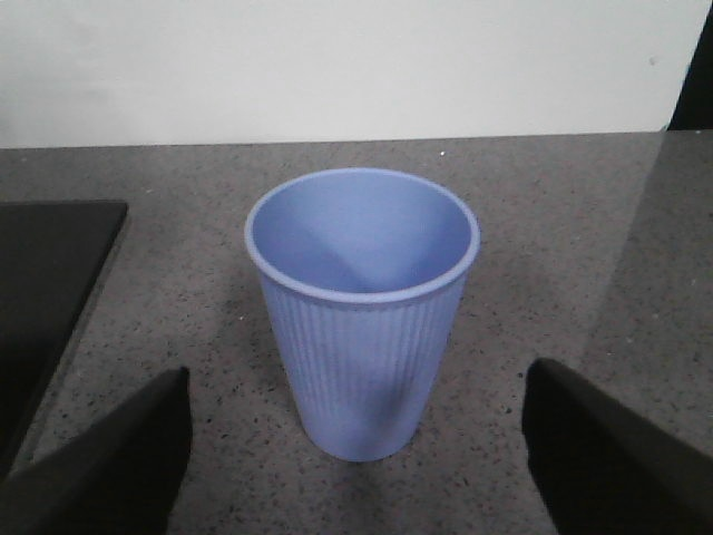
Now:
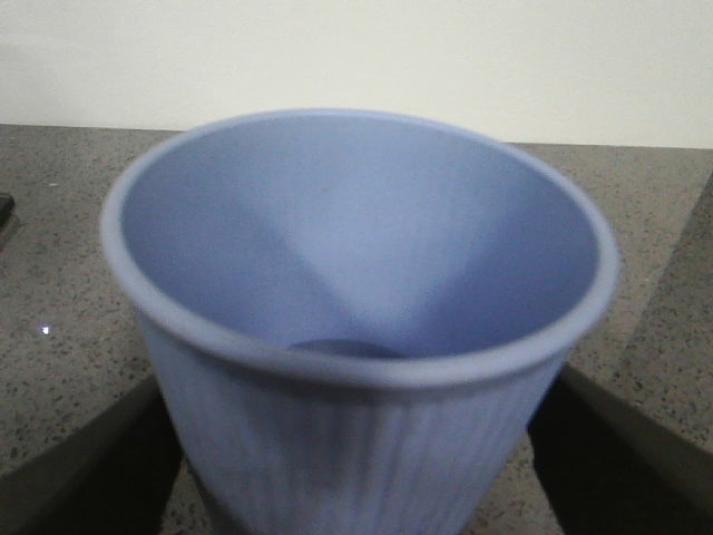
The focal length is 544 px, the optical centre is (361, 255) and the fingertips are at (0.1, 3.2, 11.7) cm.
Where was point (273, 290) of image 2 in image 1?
[322, 267]
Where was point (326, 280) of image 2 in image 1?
[347, 260]
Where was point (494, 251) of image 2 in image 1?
[426, 239]
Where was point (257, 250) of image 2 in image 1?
[313, 247]
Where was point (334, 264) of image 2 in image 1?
[350, 252]
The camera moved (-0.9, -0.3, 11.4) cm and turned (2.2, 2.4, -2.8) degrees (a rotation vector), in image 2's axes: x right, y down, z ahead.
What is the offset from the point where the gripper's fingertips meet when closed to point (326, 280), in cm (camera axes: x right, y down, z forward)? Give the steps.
Same point in image 1: (347, 260)
Lens distortion: small
With the camera's turn undone = (347, 260) rotated by (-2.2, -2.4, 2.8) degrees = (323, 280)
Parallax in x = 323 - 326 = -3 px, too small to triangulate
Depth by eye: about 13.3 cm
Right of the camera = (x - centre x) * depth / focal length = (326 - 361) * 13.3 / 544 = -0.9 cm
Down from the camera = (y - centre y) * depth / focal length = (280 - 255) * 13.3 / 544 = 0.6 cm
Offset = (right, down, depth) - fingertips = (-0.9, 0.6, 13.3) - (0.1, 3.2, 11.7) = (-1.0, -2.6, 1.6) cm
Would the fingertips close on that exact spot? no
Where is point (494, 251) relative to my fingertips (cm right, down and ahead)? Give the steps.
Same point in image 1: (426, 239)
Lens distortion: small
With the camera's turn undone = (426, 239) rotated by (-2.2, -2.4, 2.8) degrees = (403, 263)
Parallax in x = 403 - 494 = -91 px
Pixels from centre = 403 - 361 = 42 px
Depth = (focal length * move right - pixels from centre * move ahead) / parallax = (544 * (-0.9) - 42 * 11.4) / (-91) = (-489.6 - 478.8) / (-91) = -968.4 / (-91) = 10.6 cm
Right of the camera = (x - centre x) * depth / focal length = (494 - 361) * 10.6 / 544 = 2.6 cm
Down from the camera = (y - centre y) * depth / focal length = (251 - 255) * 10.6 / 544 = -0.1 cm
Offset = (right, down, depth) - fingertips = (2.6, -0.1, 10.6) - (0.1, 3.2, 11.7) = (2.5, -3.3, -1.1) cm
Would the fingertips close on that exact spot? no
